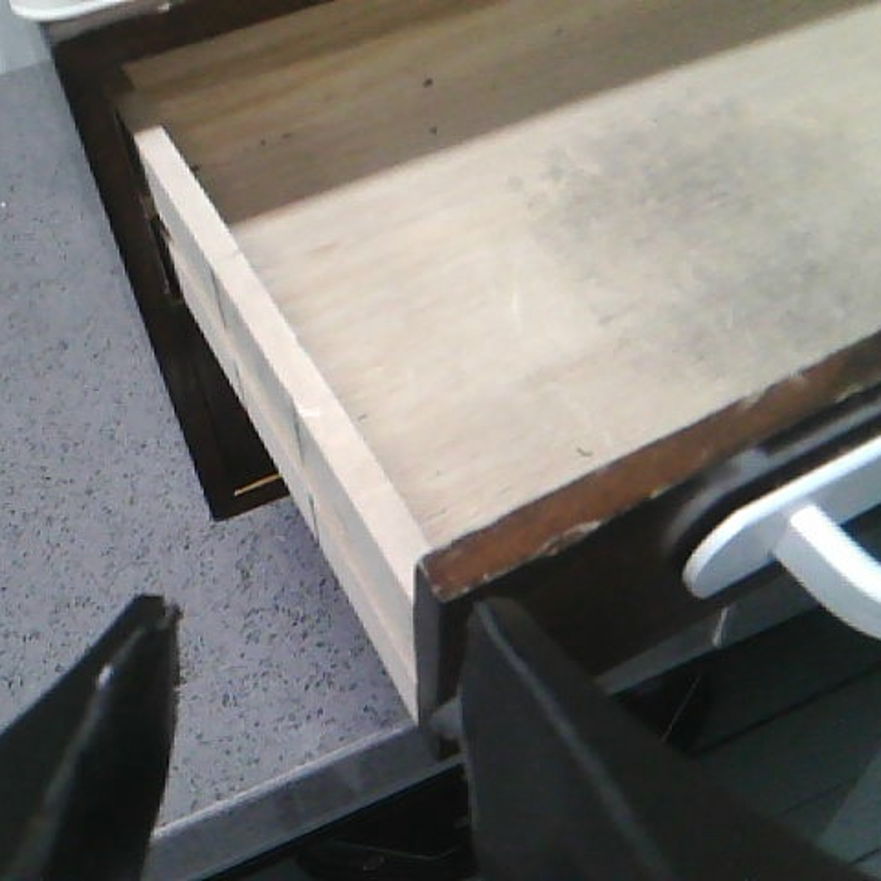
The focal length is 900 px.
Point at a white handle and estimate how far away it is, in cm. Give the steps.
Location: (863, 591)
Endpoints: (824, 606), (867, 553)
Size in pixels = sqrt((867 - 824)**2 + (606 - 553)**2) = 68 px
Real size ~ 1.3 cm
Distance from the camera = focal length * real size / size in pixels = 900 * 1.3 / 68 = 17.2 cm
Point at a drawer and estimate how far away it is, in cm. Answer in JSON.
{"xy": [516, 261], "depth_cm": 29.5}
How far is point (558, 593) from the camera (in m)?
0.162
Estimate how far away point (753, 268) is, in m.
0.279
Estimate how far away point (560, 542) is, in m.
0.150
